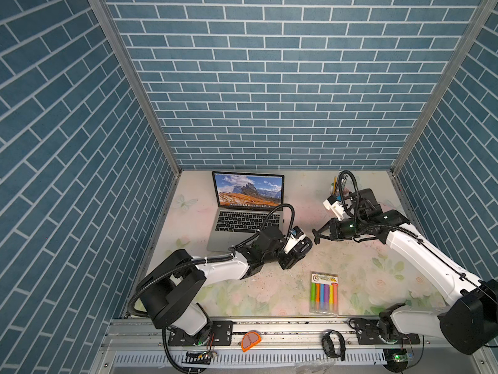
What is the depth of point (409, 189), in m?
1.168
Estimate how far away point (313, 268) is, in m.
0.901
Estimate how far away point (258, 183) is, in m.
0.964
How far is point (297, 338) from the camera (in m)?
0.747
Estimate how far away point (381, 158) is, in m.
1.221
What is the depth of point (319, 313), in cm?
79.0
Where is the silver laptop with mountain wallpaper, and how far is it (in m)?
(243, 203), 1.036 m
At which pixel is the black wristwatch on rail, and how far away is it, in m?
(328, 346), 0.693 m
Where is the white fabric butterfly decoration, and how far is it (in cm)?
(180, 198), 111.5 cm
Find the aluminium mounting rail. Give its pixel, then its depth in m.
(324, 345), 0.725 m
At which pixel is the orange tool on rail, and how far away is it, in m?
(250, 340), 0.713 m
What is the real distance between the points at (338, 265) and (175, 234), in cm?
69.5
